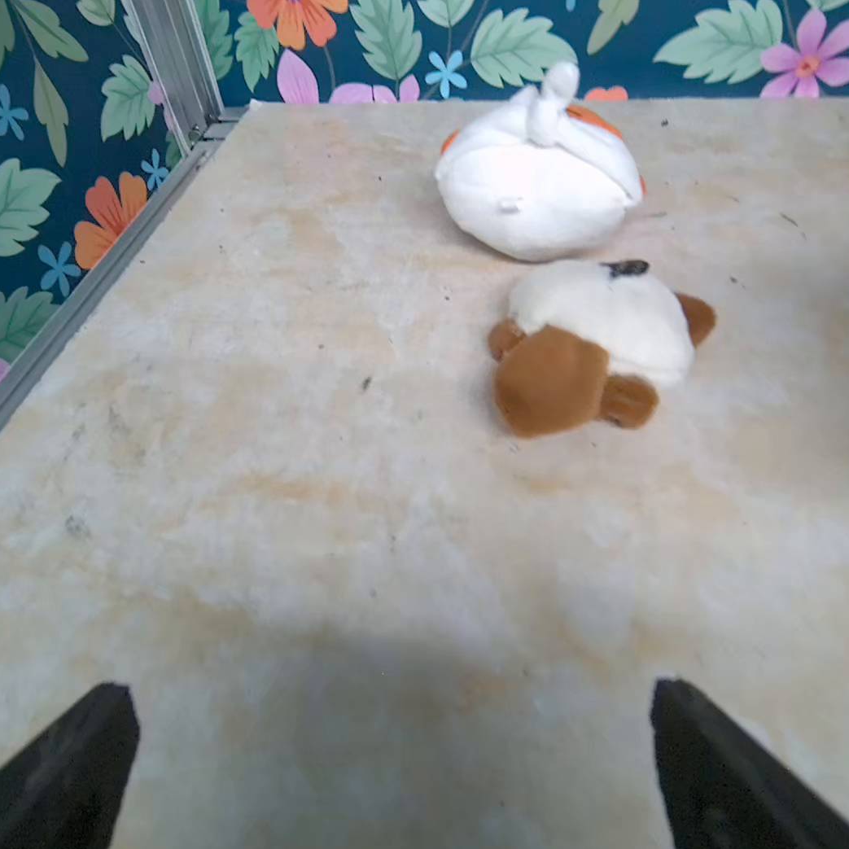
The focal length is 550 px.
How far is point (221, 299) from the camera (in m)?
0.304
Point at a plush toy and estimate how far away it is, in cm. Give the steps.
Location: (597, 337)
Opposite edges: (596, 264), (609, 420)
Apparent size = √((609 - 596)² + (420 - 264)²) = 157 px
True size ≈ 6.3 cm
Distance from the camera = focal length · true size / apparent size = 550 · 6.3 / 157 = 22.1 cm
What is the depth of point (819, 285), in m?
0.262
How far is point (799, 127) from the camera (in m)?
0.357
